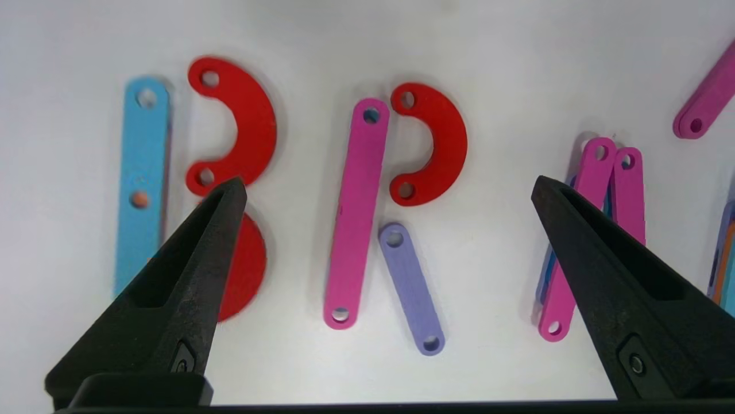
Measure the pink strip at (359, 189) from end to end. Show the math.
Real size ≈ 13.0 cm
Edge pixels: (338, 329), (373, 99)
Size in the image = √((373 - 338)² + (329 - 99)²) = 233 px
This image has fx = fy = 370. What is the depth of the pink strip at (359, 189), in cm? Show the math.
Distance = focal length × real size / size in the image = 370 × 13.0 / 233 = 20.6 cm
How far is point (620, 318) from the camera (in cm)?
8.2
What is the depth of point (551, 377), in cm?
25.1
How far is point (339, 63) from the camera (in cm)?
20.3
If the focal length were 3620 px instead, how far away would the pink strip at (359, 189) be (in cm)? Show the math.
Distance = focal length × real size / size in the image = 3620 × 13.0 / 233 = 202.0 cm
